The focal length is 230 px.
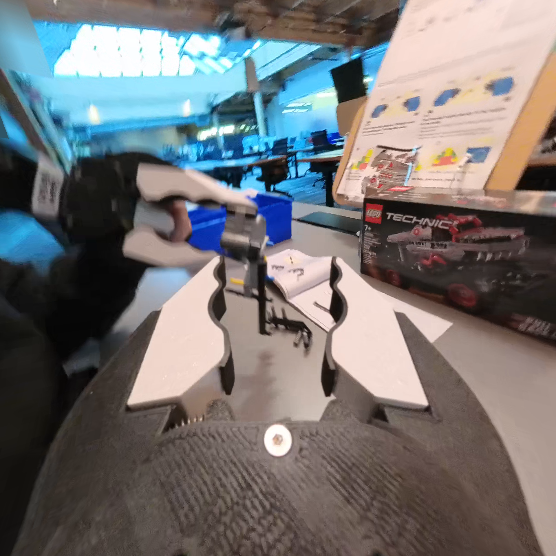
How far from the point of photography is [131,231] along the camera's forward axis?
199mm

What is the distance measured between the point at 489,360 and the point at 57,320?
527mm

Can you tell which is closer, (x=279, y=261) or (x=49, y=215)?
(x=49, y=215)

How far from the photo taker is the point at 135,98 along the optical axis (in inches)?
193.94

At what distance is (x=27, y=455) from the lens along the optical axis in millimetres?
193

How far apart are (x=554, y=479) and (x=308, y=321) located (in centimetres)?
24.9

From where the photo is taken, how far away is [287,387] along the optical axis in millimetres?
260

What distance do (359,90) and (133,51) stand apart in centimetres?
522.9

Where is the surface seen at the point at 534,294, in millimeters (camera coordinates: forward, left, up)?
(250, -276, -17)

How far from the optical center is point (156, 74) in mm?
4806

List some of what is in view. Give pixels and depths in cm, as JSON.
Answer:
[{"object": "desk", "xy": [481, 376], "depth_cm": 23.9}]

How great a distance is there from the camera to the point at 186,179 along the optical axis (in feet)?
0.616

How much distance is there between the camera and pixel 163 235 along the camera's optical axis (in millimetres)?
199

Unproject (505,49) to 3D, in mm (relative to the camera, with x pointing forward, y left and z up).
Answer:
(345, -336, 338)

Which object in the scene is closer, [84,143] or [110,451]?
[110,451]

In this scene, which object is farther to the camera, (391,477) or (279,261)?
(279,261)

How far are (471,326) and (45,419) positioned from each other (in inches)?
18.84

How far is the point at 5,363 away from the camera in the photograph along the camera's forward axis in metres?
0.216
